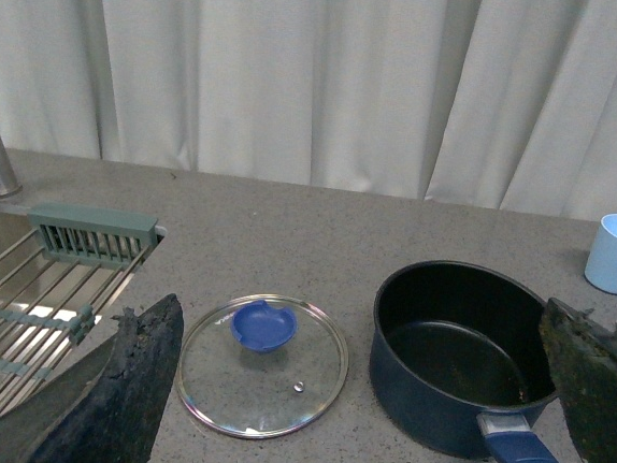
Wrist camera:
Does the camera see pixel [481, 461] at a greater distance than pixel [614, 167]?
no

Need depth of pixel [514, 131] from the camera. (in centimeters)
63.8cm

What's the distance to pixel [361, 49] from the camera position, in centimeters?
60.9cm

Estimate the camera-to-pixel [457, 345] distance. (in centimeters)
44.2cm

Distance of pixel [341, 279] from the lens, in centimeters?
53.5cm

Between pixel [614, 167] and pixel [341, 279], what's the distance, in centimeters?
46.4cm

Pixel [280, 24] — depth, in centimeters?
59.9cm

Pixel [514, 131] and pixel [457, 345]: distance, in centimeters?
36.8cm

